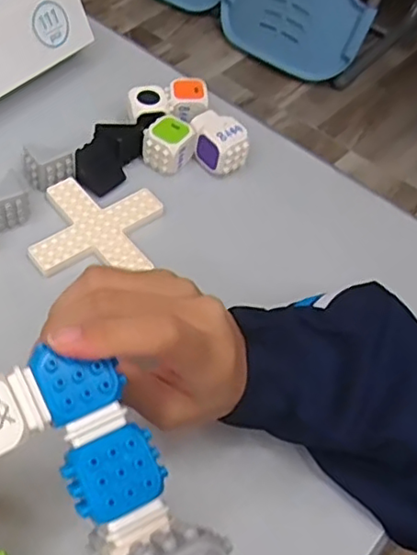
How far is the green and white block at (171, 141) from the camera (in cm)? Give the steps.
Endpoints: (168, 114), (168, 175)
True span ≈ 4.6 cm
Apparent span = 175 − 114 = 61 px
Focal length ≈ 610 px
Depth = focal length × true span ÷ apparent span = 610 × 4.6 ÷ 61 = 46.0 cm
